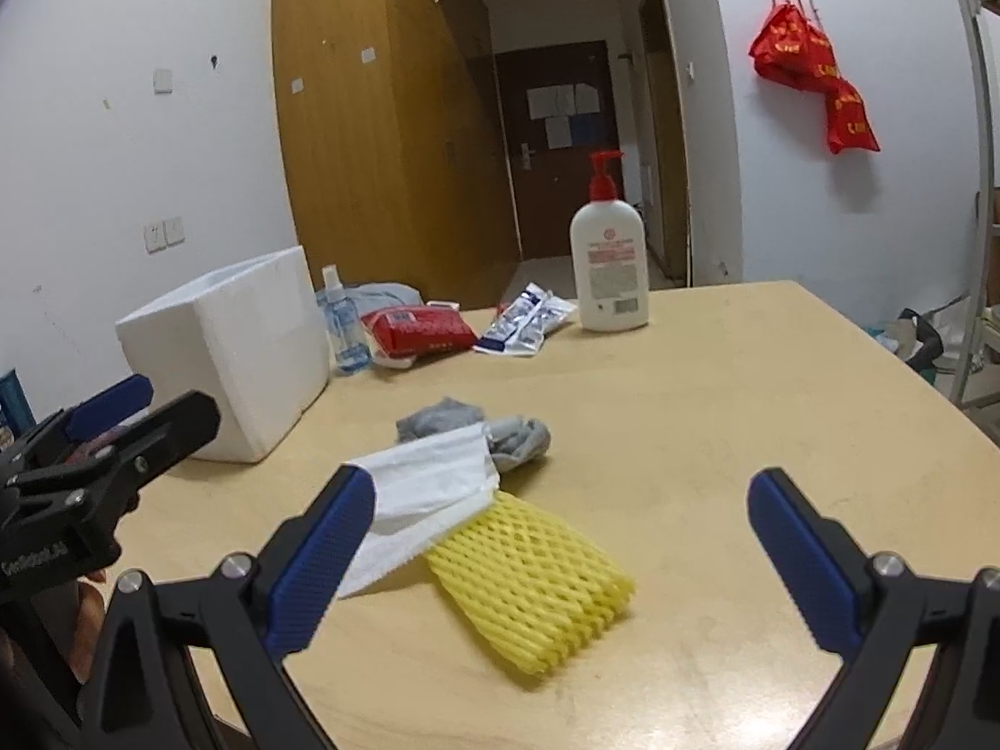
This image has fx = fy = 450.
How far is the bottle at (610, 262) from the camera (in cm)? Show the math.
Actual span ≈ 19.8 cm
Endpoints: (597, 152), (618, 330)
Apparent span = √((618 − 597)² + (330 − 152)²) = 179 px
Depth = focal length × actual span ÷ apparent span = 450 × 19.8 ÷ 179 = 49.8 cm
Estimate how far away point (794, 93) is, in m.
1.318
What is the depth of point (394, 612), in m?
0.195
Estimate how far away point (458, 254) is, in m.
2.281
